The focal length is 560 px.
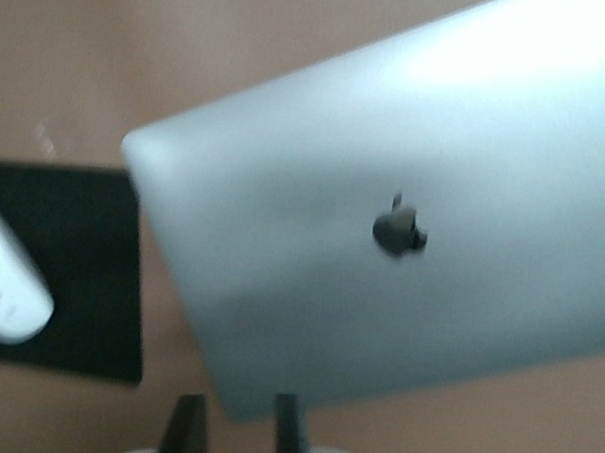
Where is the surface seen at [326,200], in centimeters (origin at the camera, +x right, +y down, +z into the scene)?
(1.4, -1.6, 33.8)

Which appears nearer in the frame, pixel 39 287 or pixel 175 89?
pixel 175 89

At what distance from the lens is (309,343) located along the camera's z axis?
14.28 inches

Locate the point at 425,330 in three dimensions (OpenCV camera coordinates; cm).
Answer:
(7.6, 6.5, 34.8)

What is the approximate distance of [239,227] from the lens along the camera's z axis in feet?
1.154

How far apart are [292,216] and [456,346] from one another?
0.423 feet

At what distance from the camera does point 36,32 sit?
35.2 cm

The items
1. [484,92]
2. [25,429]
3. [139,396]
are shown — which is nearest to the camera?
[484,92]

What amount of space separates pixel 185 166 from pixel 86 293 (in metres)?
0.126

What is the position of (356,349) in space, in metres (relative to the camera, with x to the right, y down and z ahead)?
(0.034, 0.079, 0.358)

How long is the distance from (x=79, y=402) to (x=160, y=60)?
0.860ft

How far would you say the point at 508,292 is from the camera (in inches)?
13.12

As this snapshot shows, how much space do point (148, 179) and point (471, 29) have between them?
8.37 inches

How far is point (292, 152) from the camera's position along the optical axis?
13.18 inches

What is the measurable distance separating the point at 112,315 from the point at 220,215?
117 millimetres

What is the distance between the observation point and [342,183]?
334 mm

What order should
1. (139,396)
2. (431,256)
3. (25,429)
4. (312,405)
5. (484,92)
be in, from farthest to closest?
(25,429), (139,396), (312,405), (431,256), (484,92)

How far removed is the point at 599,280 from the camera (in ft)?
1.060

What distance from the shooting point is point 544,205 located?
31.8cm

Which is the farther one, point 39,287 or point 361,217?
point 39,287

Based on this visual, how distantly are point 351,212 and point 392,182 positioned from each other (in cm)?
3.1

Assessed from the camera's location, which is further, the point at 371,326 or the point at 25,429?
the point at 25,429

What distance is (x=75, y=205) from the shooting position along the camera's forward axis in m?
0.375
